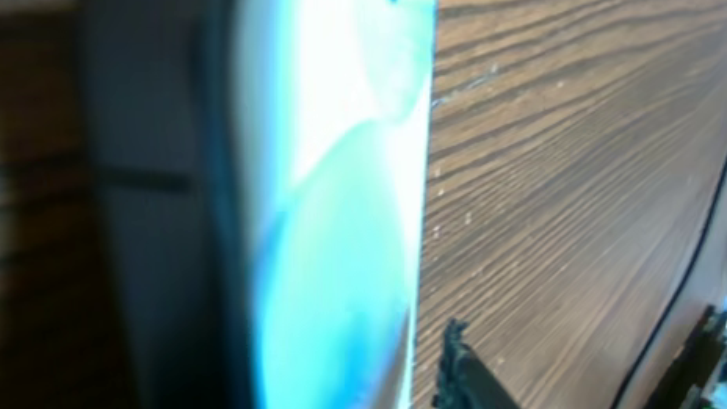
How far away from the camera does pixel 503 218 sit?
14.4 centimetres

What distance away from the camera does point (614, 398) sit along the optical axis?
33.0 cm

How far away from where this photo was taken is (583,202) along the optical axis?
184 mm

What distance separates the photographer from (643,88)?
192 millimetres

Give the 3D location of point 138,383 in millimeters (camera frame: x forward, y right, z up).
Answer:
(72, -32, -26)

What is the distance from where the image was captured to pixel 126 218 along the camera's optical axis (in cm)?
6.2

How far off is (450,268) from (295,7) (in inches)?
3.38

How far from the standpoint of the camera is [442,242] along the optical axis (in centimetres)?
12.5

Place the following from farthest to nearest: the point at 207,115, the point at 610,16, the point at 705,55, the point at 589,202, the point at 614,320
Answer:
the point at 614,320
the point at 705,55
the point at 589,202
the point at 610,16
the point at 207,115

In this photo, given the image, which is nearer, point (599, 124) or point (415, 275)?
point (415, 275)

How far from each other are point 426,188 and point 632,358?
0.289 meters

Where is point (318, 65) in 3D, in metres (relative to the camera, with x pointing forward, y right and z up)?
(0.068, -0.006, 0.019)

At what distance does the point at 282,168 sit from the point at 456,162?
2.38 inches

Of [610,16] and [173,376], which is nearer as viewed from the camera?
[173,376]

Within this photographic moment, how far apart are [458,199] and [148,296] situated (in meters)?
0.078

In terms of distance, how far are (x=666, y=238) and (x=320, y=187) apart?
11.36 inches

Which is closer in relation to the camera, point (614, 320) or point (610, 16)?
point (610, 16)

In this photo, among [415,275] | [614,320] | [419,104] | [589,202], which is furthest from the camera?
[614,320]

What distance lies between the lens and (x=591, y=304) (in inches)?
9.08

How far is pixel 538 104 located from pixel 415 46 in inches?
2.61

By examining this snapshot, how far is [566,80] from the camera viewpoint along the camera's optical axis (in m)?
0.145

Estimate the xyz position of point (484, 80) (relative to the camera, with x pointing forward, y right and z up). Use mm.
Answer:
(116, 28, 28)

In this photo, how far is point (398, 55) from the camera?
8.1 centimetres
